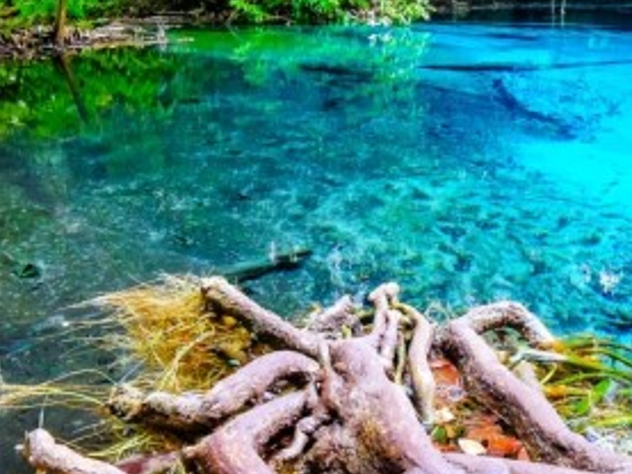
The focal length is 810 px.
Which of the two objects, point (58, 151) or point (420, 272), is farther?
point (58, 151)

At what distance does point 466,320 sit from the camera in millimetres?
2822

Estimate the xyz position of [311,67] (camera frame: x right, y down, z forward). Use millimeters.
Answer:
(-20, -2447, 11802)

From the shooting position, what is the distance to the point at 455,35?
14913 mm

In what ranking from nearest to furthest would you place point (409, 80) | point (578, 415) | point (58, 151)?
point (578, 415)
point (58, 151)
point (409, 80)

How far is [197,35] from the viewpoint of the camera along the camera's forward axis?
51.4 ft

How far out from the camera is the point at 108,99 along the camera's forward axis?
9459 millimetres

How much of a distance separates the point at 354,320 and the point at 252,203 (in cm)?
274

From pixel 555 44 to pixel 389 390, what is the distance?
12269 millimetres

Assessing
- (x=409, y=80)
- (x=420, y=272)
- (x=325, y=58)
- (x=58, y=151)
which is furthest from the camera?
(x=325, y=58)

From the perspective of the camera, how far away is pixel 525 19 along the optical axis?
17571 mm

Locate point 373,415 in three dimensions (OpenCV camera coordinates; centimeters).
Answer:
(15, 45, 210)

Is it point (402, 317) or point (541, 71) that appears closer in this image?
point (402, 317)

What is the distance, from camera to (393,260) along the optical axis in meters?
4.41

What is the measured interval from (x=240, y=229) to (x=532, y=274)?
5.99 ft

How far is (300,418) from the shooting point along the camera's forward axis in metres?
2.29

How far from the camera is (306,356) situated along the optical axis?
2.53 meters

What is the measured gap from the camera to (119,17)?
55.1ft

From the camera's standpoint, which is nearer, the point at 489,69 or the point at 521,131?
the point at 521,131

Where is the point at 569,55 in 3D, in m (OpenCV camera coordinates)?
(3.89, -2.81, 11.92)

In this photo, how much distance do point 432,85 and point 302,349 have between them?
7915mm

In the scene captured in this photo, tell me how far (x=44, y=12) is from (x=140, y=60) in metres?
1.72

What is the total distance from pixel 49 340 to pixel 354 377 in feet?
5.78
